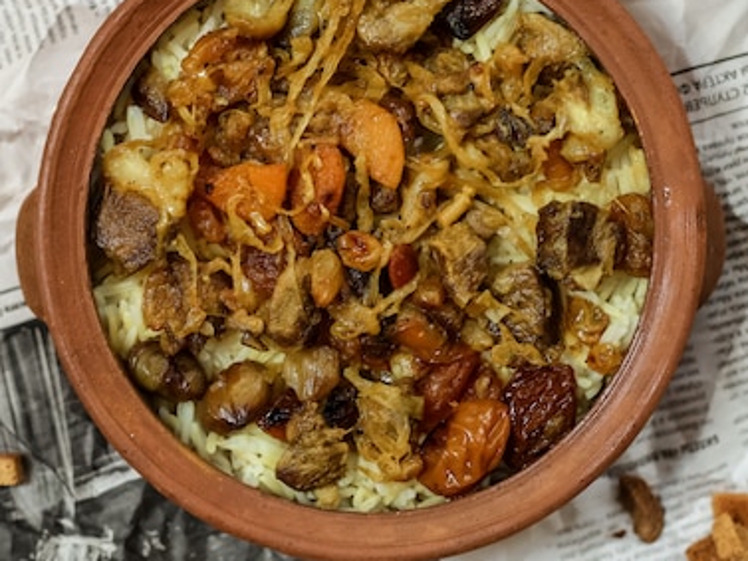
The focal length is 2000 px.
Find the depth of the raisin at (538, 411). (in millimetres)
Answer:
The depth is 624 mm.
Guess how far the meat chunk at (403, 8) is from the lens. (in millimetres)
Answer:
Maybe 631 mm.
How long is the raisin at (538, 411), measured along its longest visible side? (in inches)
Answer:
around 1.4 in
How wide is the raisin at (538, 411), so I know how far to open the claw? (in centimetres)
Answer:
Something like 2.3 cm.
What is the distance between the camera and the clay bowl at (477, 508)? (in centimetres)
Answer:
Close to 62.0 cm.
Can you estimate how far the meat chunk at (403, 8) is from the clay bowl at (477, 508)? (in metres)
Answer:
Somewhere around 0.158 m.
